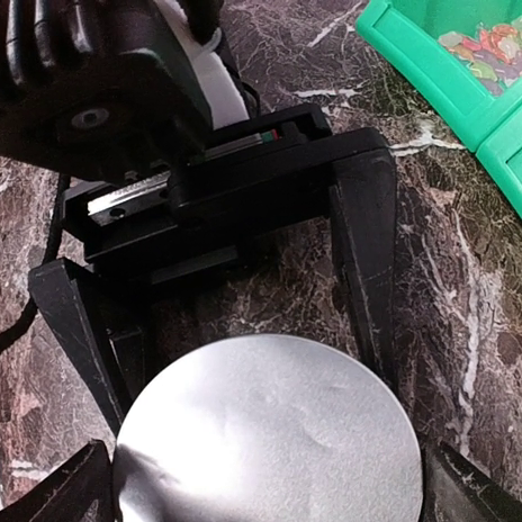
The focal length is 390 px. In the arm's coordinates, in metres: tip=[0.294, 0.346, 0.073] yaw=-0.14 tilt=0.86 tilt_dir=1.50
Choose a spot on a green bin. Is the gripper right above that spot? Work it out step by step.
Green bin: at (403, 28)
Spot straight below the gripper: (265, 466)
Offset right in the image ≈ 0.080 m
Offset up in the image ≈ 0.214 m
Image right, in the arm's axes = (cos(yaw), sin(yaw)) = (cos(-0.14), sin(-0.14)) = (0.990, -0.140)
Image up, in the arm's axes = (-sin(yaw), cos(yaw)) = (0.140, 0.990)
Move = offset right × image right + offset up × image up = 0.080 × (0.990, -0.140) + 0.214 × (0.140, 0.990) = (0.109, 0.201) m
Goal = tip + move = (0.294, 0.346) + (0.109, 0.201) = (0.403, 0.547) m
Distance to move = √(0.109² + 0.201²) = 0.229 m
Lined up (within 0.02 m)? 0.229 ≥ 0.02, so no
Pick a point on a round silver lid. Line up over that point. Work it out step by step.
Round silver lid: at (266, 438)
Spot straight below the gripper: (265, 466)
Offset right in the image ≈ 0.001 m
Offset up in the image ≈ 0.008 m
Image right, in the arm's axes = (cos(yaw), sin(yaw)) = (cos(-0.14), sin(-0.14)) = (0.990, -0.140)
Image up, in the arm's axes = (-sin(yaw), cos(yaw)) = (0.140, 0.990)
Move = offset right × image right + offset up × image up = 0.001 × (0.990, -0.140) + 0.008 × (0.140, 0.990) = (0.002, 0.008) m
Goal = tip + move = (0.294, 0.346) + (0.002, 0.008) = (0.296, 0.354) m
Distance to move = √(0.002² + 0.008²) = 0.008 m
Lined up before the move (within 0.02 m)? 0.008 < 0.02, so yes
